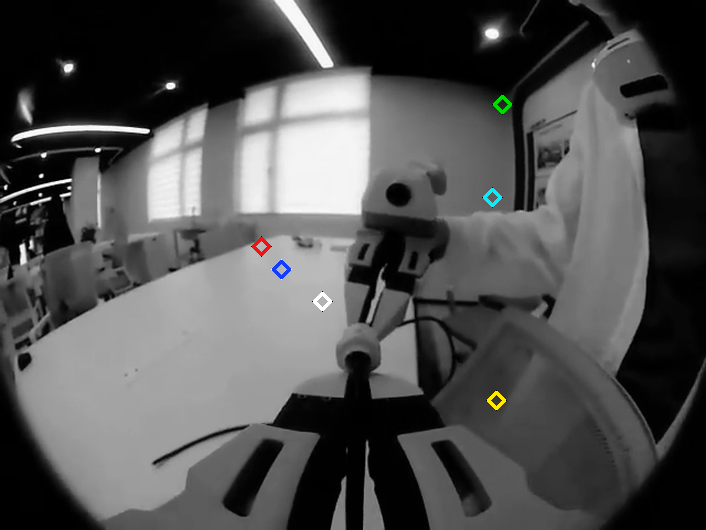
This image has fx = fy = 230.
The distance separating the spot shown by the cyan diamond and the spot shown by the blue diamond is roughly 216 centimetres.
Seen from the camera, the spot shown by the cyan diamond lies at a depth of 207 centimetres.
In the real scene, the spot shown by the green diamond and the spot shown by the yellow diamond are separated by 286 centimetres, point to point.
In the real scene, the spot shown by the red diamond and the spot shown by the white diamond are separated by 110 centimetres, point to point.
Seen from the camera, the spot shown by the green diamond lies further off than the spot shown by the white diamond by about 95 centimetres.
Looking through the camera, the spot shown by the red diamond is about 167 centimetres away.
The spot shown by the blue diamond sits 112 centimetres from the camera.
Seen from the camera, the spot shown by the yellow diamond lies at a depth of 22 centimetres.
